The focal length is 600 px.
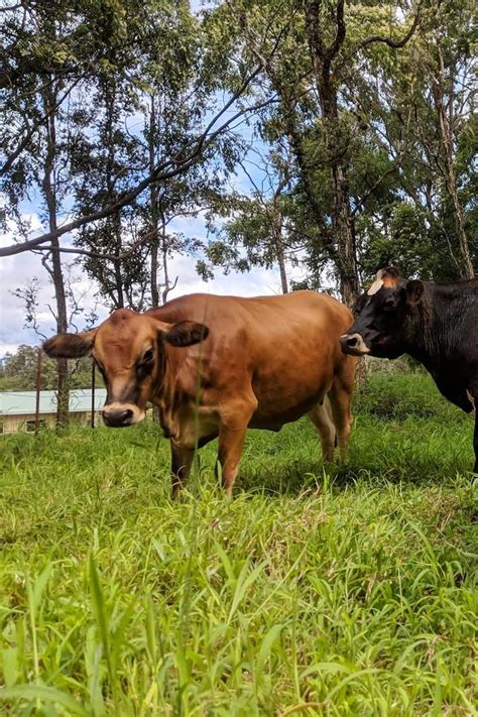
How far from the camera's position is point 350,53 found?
926cm

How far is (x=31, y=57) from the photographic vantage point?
8.27 metres

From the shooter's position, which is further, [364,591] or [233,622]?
[364,591]

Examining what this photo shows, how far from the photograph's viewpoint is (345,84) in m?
14.5

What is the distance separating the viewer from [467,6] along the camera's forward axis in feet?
43.3

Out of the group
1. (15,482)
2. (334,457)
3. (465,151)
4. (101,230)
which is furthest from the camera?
(465,151)

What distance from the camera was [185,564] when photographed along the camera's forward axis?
85.3 inches

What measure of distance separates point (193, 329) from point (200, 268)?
58.8ft

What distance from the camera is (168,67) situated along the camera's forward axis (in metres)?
9.02

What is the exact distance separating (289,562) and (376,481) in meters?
1.96

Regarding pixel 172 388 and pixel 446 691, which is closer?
pixel 446 691

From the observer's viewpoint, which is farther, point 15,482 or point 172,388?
point 15,482

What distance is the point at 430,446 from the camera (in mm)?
5785

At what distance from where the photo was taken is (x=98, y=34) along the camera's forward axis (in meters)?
8.25

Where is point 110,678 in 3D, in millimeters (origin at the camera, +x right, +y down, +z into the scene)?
(-252, 627, 1170)

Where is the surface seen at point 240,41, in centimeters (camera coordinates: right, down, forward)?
(3, -550, 1036)

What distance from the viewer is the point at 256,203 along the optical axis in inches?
571

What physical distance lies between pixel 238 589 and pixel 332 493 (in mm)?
1906

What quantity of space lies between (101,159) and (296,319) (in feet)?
33.2

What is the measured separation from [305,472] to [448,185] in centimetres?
1083

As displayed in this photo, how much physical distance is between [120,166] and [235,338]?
10.1 m

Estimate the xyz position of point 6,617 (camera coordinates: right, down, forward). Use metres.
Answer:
(-0.71, 0.79, 1.82)

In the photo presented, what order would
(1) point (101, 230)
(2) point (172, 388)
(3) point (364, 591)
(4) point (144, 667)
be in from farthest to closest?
(1) point (101, 230) → (2) point (172, 388) → (3) point (364, 591) → (4) point (144, 667)
